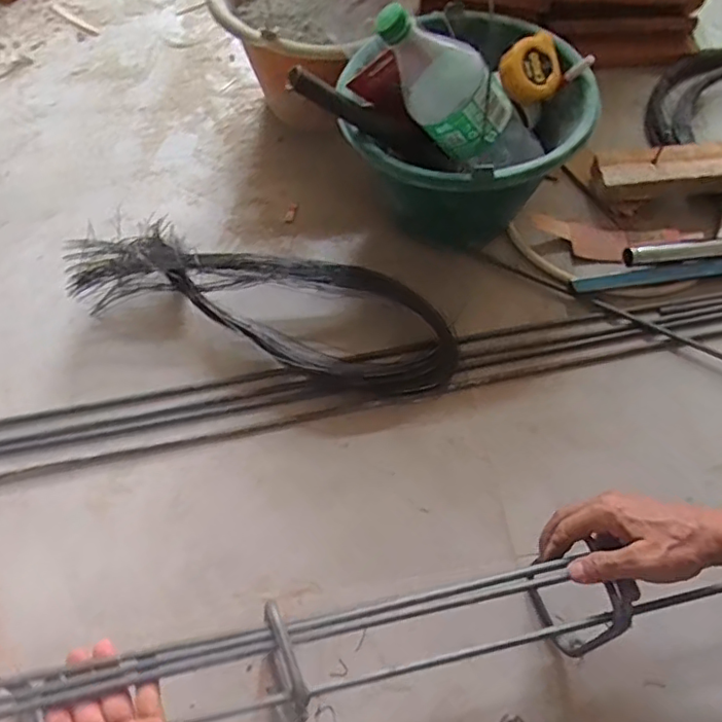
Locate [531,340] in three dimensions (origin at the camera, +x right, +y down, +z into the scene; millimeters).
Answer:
(206, -24, 719)

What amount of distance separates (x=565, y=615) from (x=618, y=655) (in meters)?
0.06

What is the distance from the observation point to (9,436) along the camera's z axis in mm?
657

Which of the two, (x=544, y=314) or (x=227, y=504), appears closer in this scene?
(x=227, y=504)

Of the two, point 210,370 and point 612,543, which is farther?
point 210,370

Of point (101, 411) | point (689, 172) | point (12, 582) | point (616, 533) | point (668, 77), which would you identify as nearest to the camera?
point (616, 533)

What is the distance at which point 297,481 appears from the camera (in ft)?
2.09

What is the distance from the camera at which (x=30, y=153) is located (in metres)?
0.82

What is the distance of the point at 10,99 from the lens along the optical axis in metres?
0.88

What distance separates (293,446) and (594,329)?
386mm

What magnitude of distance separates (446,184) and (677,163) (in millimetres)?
381

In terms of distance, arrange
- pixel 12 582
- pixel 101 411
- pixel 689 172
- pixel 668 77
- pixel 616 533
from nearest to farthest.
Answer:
pixel 616 533 → pixel 12 582 → pixel 101 411 → pixel 689 172 → pixel 668 77

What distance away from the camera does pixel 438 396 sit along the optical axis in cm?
67.4

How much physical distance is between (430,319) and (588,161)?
12.63 inches

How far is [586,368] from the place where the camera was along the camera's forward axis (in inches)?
27.62

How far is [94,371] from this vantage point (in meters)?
0.70

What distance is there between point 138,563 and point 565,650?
428 mm

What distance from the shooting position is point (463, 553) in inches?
24.07

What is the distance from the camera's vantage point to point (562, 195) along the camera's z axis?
79.7cm

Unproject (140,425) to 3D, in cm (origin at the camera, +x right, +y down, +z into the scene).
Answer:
(-24.7, 7.2, 66.5)

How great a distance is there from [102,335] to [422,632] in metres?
0.49

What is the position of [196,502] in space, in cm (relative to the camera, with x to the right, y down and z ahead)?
(-17.4, 15.0, 63.1)
